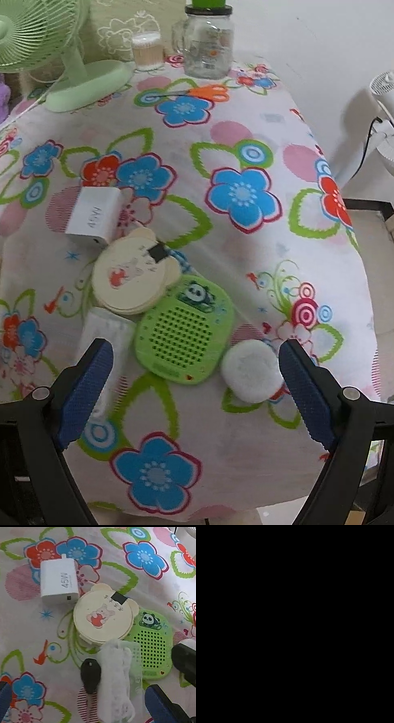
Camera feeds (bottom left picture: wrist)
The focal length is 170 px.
Input: Nearer to camera: the black key fob at (x=90, y=674), or the cream bear-shaped round case at (x=102, y=620)?
Output: black key fob
Input: Please estimate how far the cream bear-shaped round case at (x=102, y=620) lies from the white charger at (x=59, y=582). (Unit: cm) Just the number.
Output: 6.9
Input: Let me know the depth of the green panda grille gadget at (x=154, y=648). (Unit: cm) Just the number.
Output: 20.6
Input: the depth at the spot at (x=100, y=544), in cm? Just the number.
Output: 25.9
Input: how far away is the spot at (x=176, y=617) from the camera in this shot
(Unit: cm) Just the number.
Output: 23.4
Input: How far are the black key fob at (x=90, y=674) and the spot at (x=43, y=632) from each other, in cm? Just the number.
Output: 7.7
